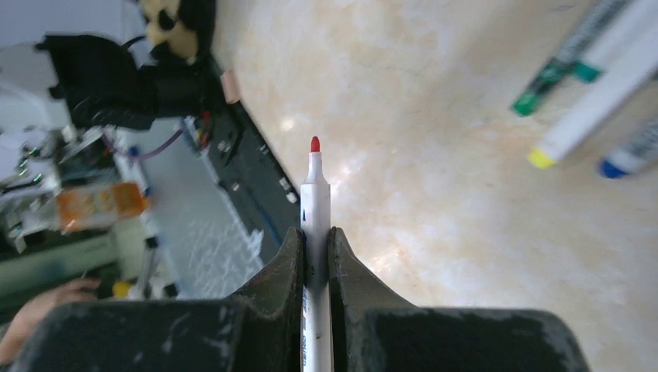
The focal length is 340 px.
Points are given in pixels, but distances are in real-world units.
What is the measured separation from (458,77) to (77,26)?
0.669 meters

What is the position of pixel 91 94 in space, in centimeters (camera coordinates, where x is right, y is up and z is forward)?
(-21.9, 8.6, 30.5)

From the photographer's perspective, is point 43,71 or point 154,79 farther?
point 154,79

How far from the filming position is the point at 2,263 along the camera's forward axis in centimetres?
369.2

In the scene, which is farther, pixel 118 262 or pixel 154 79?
pixel 118 262

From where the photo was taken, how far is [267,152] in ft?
1.150

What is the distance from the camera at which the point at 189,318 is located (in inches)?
1.30

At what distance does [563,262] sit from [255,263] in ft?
1.070

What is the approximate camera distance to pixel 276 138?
1.095 feet

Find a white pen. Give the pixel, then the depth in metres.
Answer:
[315,193], 0.138 metres

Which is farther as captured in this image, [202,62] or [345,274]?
[202,62]

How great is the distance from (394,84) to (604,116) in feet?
0.379

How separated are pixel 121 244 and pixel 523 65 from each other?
17.384 ft

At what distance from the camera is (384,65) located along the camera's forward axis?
22.3cm

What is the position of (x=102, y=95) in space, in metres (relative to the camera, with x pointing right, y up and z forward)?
(-0.212, 0.087, 0.310)

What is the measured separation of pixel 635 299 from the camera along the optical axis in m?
0.152

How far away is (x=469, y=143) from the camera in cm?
19.3

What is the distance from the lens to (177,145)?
52.8 cm
